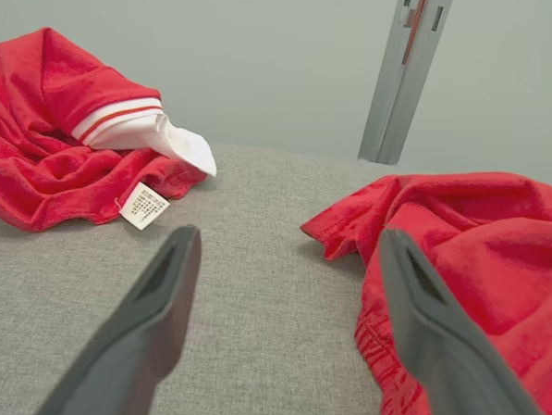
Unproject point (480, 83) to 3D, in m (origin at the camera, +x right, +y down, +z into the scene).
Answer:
(0.331, -0.201, 0.731)

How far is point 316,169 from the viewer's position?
43.6 centimetres

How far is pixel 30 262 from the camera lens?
0.267m

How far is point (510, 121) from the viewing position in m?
0.763

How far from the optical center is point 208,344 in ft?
0.768

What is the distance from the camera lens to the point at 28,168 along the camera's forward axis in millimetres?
290

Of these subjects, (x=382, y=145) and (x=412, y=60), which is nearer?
(x=412, y=60)

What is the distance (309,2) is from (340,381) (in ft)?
1.952

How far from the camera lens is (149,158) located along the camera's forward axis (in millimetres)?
342

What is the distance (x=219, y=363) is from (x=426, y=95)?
2.106ft

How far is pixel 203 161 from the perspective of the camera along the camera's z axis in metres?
0.355

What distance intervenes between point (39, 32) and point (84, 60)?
40mm

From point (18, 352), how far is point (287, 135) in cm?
61.4

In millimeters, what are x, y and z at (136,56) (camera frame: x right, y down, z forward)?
(-220, -240, 716)

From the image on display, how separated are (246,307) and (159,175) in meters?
0.116

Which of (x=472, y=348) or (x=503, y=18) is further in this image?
(x=503, y=18)

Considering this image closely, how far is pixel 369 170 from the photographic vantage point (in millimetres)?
455

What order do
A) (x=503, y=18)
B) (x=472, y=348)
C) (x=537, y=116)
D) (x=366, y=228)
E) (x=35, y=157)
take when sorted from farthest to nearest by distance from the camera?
(x=537, y=116) → (x=503, y=18) → (x=35, y=157) → (x=366, y=228) → (x=472, y=348)

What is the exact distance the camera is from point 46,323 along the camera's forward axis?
232mm

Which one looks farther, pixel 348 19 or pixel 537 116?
pixel 537 116

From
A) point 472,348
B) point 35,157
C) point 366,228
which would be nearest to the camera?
point 472,348

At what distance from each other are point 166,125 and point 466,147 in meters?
0.604

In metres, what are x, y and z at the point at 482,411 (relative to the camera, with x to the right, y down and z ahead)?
(0.030, 0.029, 0.063)
